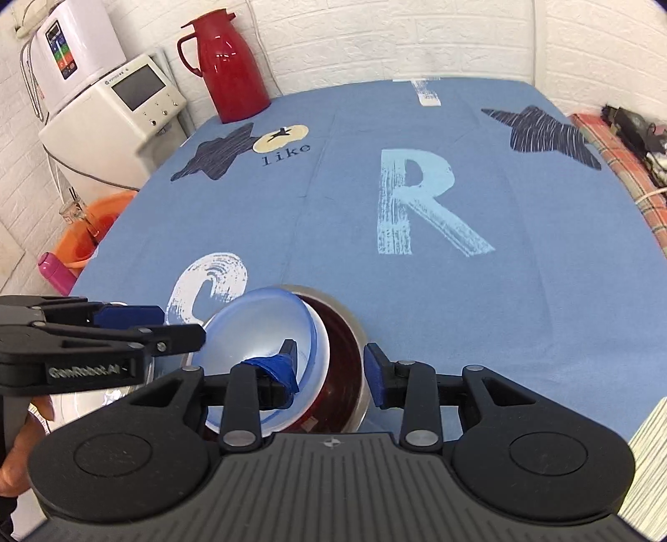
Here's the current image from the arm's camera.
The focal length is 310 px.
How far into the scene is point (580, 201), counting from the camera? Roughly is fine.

Estimated at 28 centimeters.

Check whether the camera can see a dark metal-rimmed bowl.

yes

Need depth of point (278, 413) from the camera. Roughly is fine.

I'd estimate 16 centimeters.

